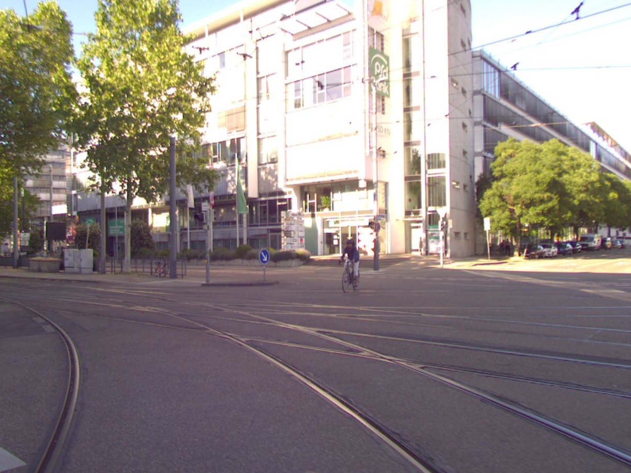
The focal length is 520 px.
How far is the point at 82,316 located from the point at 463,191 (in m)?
41.1

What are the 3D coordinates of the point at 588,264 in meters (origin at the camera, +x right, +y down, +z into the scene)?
(29.38, 3.01, 59.77)

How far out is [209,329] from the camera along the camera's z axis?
1077 cm

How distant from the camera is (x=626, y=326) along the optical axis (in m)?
11.0

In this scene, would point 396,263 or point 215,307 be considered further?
point 396,263

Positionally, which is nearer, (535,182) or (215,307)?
(215,307)

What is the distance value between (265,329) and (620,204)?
81.2m

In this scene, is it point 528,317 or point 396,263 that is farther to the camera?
point 396,263

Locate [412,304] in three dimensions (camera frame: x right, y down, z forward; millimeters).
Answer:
(2892, 2012, 16072)

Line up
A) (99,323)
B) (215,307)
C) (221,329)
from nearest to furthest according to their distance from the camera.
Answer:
(221,329)
(99,323)
(215,307)

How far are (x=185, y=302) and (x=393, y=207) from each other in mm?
33292

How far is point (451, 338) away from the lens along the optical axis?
9679 millimetres

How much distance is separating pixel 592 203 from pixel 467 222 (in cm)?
1791

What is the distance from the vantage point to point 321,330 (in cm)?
1044

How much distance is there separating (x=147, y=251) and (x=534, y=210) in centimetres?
3796

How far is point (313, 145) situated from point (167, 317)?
3658cm

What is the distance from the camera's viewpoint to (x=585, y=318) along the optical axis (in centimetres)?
1253

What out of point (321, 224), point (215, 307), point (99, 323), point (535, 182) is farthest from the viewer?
point (321, 224)

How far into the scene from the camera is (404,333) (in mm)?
10125

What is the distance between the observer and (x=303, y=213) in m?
51.6

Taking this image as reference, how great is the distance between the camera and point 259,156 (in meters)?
54.7

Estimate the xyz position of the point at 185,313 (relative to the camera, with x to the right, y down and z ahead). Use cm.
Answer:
(-350, 203, 1370)

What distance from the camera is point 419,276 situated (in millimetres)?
36635
